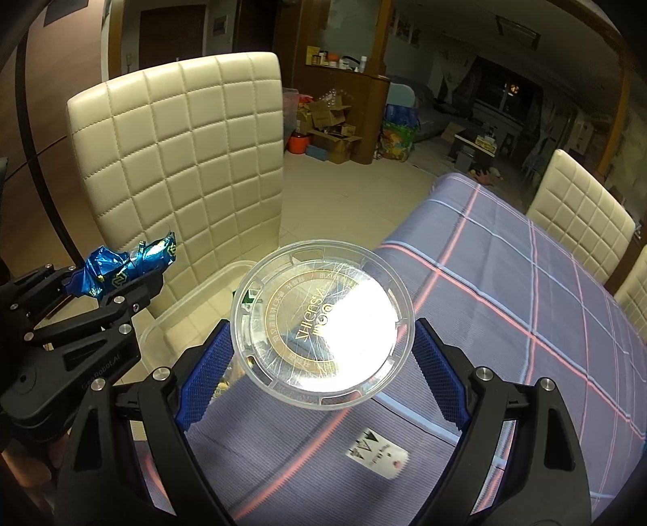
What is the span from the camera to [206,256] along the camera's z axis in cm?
47.7

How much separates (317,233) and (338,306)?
135.5 centimetres

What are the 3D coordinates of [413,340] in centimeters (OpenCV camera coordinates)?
(4.2, 3.8, 10.8)

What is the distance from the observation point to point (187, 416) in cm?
5.8

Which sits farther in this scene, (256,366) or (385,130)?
(385,130)

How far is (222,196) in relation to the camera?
0.435 m

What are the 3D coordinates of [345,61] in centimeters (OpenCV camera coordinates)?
(20.9, -188.4, 181.5)

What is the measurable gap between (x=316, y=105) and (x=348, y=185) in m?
0.797

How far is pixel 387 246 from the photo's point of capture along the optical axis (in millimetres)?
298

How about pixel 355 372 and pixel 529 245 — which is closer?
pixel 355 372

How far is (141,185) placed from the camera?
285mm

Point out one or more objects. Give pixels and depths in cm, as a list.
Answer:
- round plastic lid [322, 328]: 11.8 cm

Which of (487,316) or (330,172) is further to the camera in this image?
(330,172)

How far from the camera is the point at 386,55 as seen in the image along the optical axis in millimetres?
2759

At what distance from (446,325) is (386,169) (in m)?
2.265

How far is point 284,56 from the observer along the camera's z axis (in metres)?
1.896

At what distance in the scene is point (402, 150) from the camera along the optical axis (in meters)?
2.352

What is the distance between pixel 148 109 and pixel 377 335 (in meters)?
0.392
